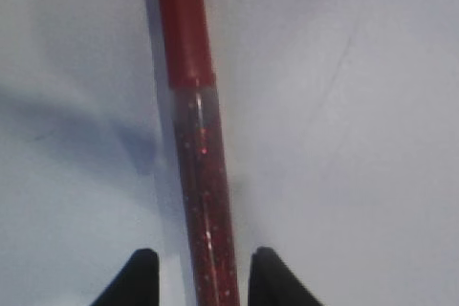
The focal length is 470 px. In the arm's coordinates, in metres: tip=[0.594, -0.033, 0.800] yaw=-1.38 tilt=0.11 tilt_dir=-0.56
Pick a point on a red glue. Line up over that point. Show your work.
Red glue: pixel (199, 163)
Spot straight below the gripper: (198, 239)
Gap right in the image ≈ 0.000 m
Gap up in the image ≈ 0.023 m
Image right, in the arm's axes = (cos(yaw), sin(yaw)) = (cos(-1.38), sin(-1.38)) = (0.190, -0.982)
Image up, in the arm's axes = (-sin(yaw), cos(yaw)) = (0.982, 0.190)
Move = gap right × image right + gap up × image up = 0.000 × (0.190, -0.982) + 0.023 × (0.982, 0.190) = (0.023, 0.004) m
Goal = tip + move = (0.594, -0.033) + (0.023, 0.004) = (0.617, -0.029) m
Distance to move = √(0.023² + 0.004²) = 0.023 m
Lined up to begin with (within 0.02 m)? 0.023 ≥ 0.02, so no
